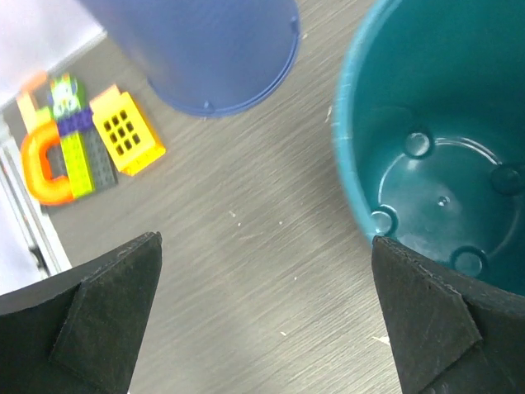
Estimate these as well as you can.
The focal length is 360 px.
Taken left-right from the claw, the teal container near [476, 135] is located 244 mm to the right.
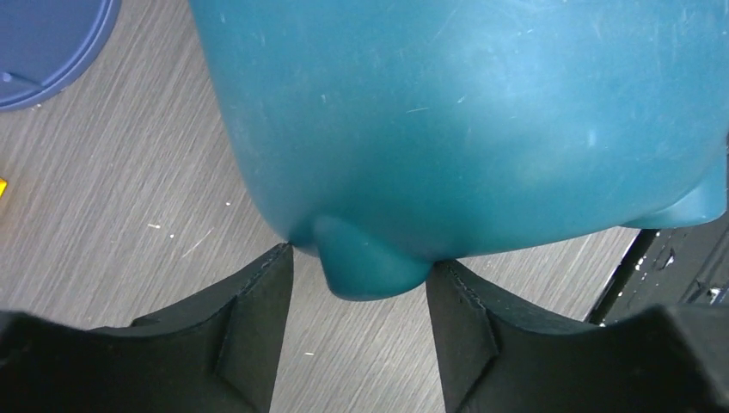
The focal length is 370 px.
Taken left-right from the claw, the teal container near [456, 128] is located 25 mm to the right.
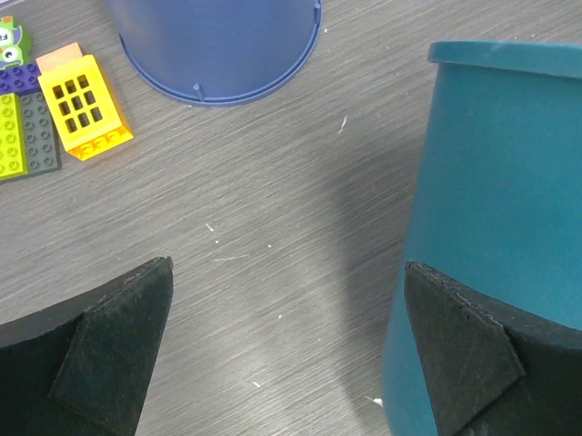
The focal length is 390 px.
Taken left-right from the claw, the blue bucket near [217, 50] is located 69 mm to the left.
